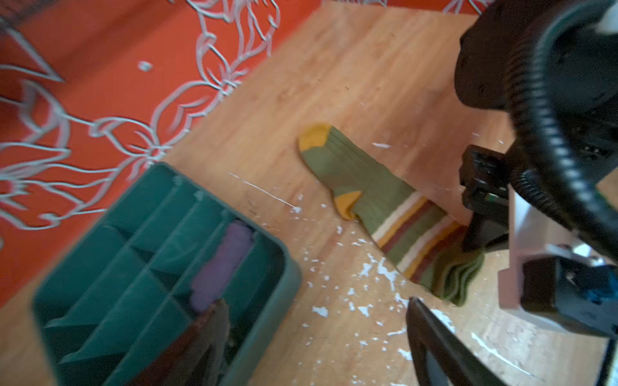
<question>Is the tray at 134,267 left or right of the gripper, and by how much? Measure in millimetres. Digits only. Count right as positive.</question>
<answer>-265</answer>
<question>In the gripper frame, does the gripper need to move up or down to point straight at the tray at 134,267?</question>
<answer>down</answer>
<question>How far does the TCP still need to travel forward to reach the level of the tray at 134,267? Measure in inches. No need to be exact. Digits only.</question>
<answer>7</answer>
